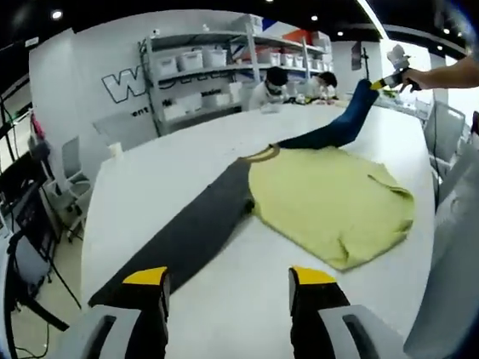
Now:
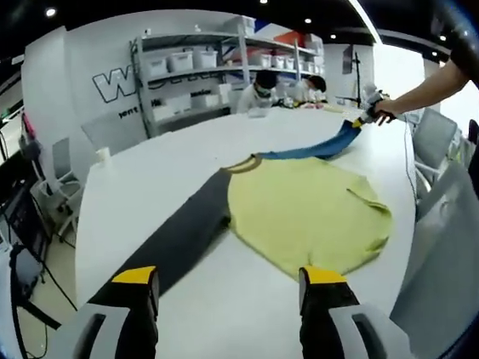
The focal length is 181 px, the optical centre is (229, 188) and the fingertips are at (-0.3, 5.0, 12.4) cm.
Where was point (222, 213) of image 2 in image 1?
[245, 199]
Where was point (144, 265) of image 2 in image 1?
[157, 264]
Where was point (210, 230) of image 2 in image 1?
[232, 216]
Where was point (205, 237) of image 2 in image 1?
[227, 225]
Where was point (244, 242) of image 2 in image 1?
[270, 227]
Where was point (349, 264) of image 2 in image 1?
[378, 247]
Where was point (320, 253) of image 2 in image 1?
[349, 237]
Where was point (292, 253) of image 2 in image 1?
[319, 238]
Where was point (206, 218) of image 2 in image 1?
[227, 205]
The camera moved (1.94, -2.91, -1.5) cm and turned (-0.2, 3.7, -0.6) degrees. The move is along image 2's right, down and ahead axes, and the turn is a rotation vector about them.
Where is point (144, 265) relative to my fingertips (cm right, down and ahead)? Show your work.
Match in image 1: (157, 264)
Lens distortion: too large to triangulate
Depth by eye: about 25.6 cm
Right of the camera: about -14.2 cm
Down from the camera: about 12.9 cm
Offset = (right, down, depth) - fingertips = (-14.2, 12.9, 25.6) - (-0.3, 5.0, 12.4) = (-13.9, 7.9, 13.2) cm
If I closed now, would that point be between the fingertips? no
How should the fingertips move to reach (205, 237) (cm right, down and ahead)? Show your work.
Match in image 1: (227, 225)
Lens distortion: too large to triangulate
Depth by eye: about 28.7 cm
Right of the camera: about -4.0 cm
Down from the camera: about 8.1 cm
Offset = (right, down, depth) - fingertips = (-4.0, 8.1, 28.7) - (-0.3, 5.0, 12.4) = (-3.7, 3.1, 16.3) cm
If I closed now, would that point be between the fingertips? no
